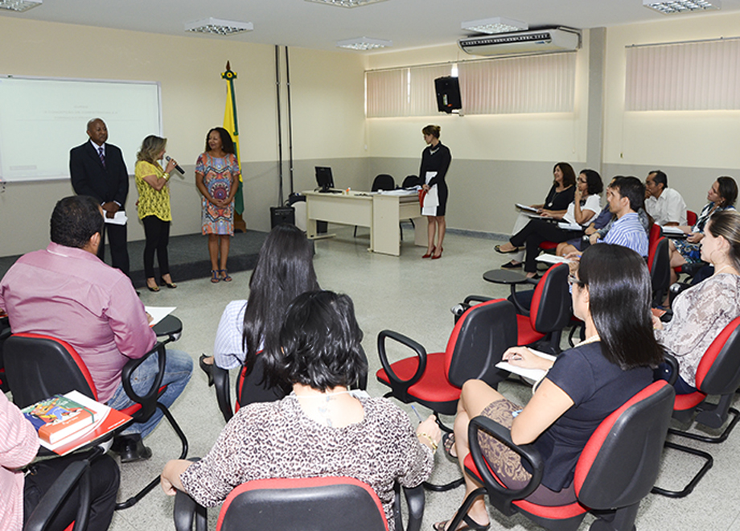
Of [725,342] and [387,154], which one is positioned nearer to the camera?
[725,342]

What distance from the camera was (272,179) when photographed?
940cm

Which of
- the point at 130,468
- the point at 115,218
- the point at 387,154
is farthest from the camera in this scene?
the point at 387,154

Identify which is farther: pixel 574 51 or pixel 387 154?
pixel 387 154

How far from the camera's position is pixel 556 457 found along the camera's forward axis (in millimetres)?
1884

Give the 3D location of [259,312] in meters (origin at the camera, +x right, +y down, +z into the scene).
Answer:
(-0.41, 0.17, 2.31)

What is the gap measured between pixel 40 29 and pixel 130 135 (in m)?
1.46

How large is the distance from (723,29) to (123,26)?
6.75m

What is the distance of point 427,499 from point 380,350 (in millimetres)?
663

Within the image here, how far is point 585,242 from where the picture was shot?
5.63m

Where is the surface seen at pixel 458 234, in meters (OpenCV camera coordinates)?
(1.34, -0.47, 9.52)

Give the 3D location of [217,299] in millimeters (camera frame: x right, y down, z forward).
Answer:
(-1423, 319, 5832)

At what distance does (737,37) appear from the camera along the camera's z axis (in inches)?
260

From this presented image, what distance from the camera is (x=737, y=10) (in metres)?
6.61

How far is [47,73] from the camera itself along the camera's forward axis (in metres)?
7.01

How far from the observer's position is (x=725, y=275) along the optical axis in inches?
104

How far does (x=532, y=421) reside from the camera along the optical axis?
1.79 meters

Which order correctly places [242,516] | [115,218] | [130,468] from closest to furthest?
1. [242,516]
2. [130,468]
3. [115,218]

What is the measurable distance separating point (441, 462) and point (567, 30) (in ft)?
20.5

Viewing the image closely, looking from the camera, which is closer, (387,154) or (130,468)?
(130,468)

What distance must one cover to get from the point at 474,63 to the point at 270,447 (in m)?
8.25

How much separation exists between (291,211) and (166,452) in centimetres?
604

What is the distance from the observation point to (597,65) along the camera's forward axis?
301 inches
